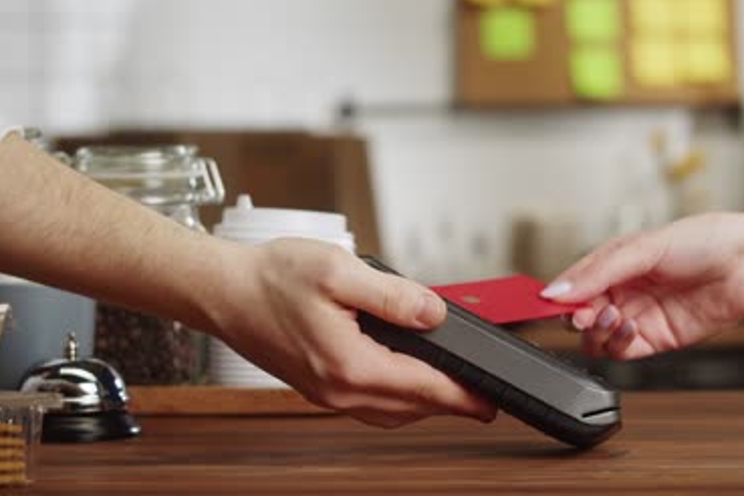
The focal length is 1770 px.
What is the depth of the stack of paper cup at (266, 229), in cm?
149.7
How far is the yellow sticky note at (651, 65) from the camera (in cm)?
453.1
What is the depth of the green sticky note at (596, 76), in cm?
448.8
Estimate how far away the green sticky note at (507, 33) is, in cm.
447.3
